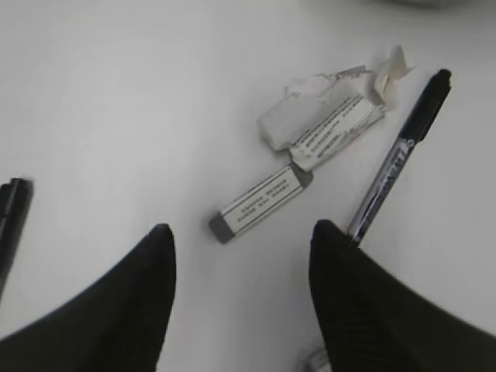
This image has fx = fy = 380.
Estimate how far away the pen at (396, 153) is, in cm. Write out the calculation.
Real span ≈ 1.1 cm
Edges: (390, 150), (407, 160)
Span in the image = sqrt((407 - 390)^2 + (160 - 150)^2) = 20 px
Distance from the camera = focal length * real span / span in the image = 380 * 1.1 / 20 = 20.9 cm
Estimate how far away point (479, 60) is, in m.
0.237
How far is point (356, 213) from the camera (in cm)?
22.2
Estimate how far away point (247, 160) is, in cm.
21.2
